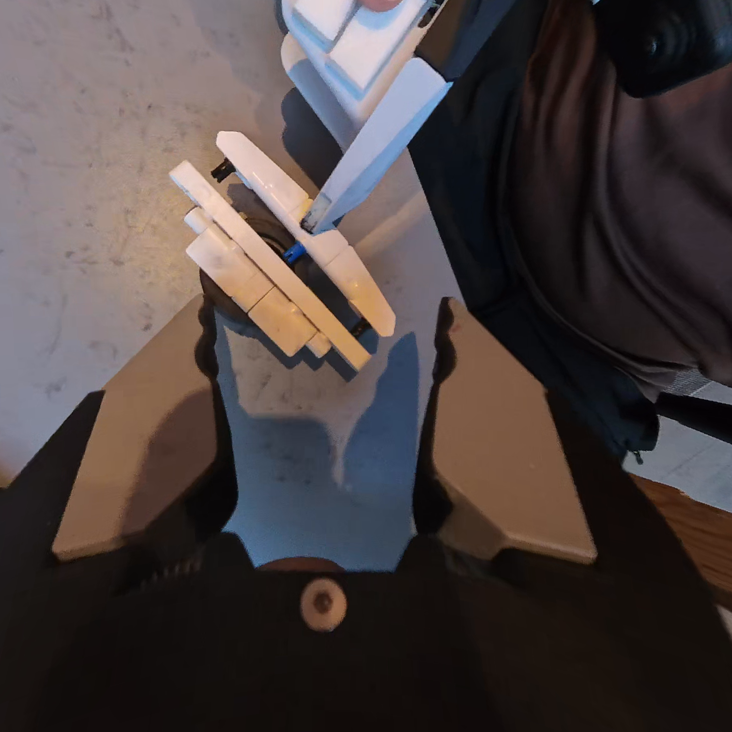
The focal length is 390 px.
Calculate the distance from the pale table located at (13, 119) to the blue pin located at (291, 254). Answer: 12.2 cm
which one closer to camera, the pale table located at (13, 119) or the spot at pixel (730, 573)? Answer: It's the pale table located at (13, 119).
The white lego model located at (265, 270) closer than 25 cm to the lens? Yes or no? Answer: yes
